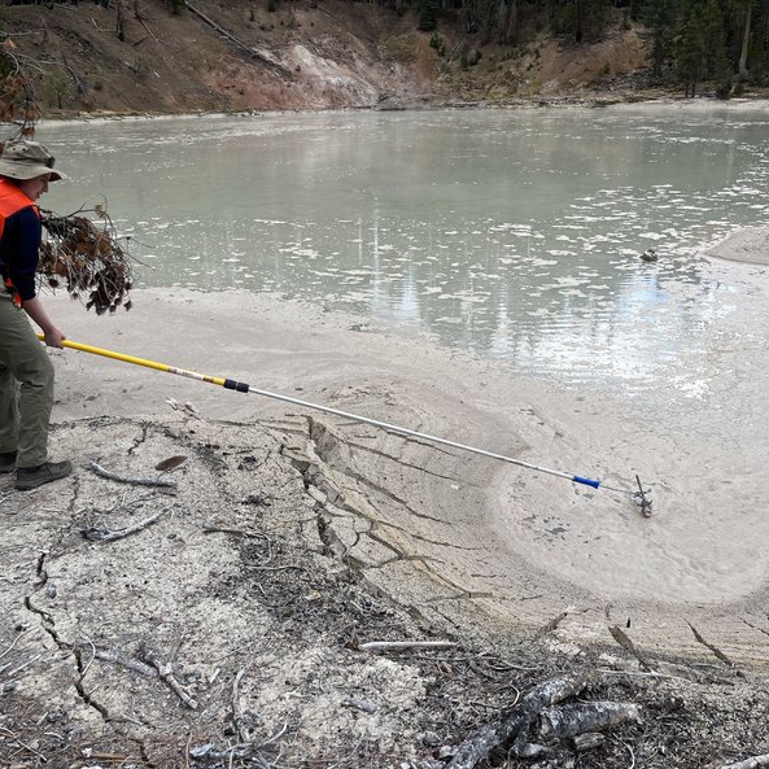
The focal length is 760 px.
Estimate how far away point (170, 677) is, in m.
2.445
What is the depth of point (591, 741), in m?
2.148
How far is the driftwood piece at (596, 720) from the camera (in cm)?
220.3
